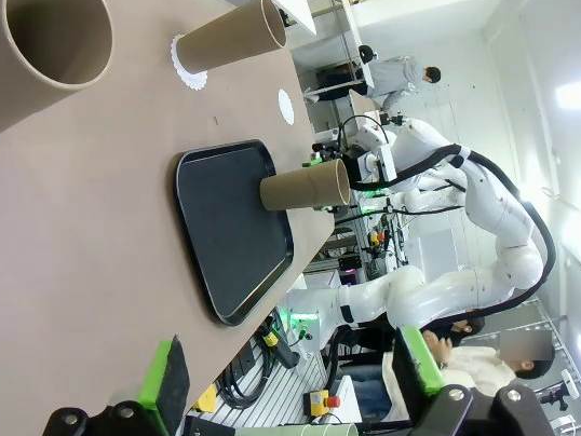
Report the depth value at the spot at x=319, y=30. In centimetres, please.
About 376.8 cm.
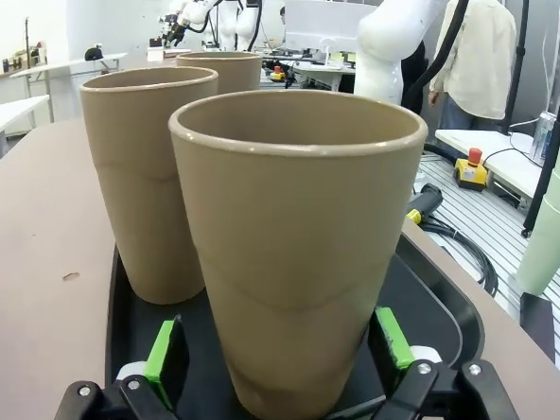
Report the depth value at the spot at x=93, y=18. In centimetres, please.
About 330.5 cm.
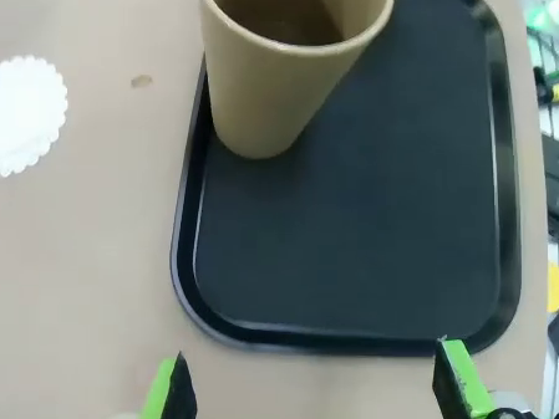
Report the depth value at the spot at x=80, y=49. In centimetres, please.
About 31.8 cm.
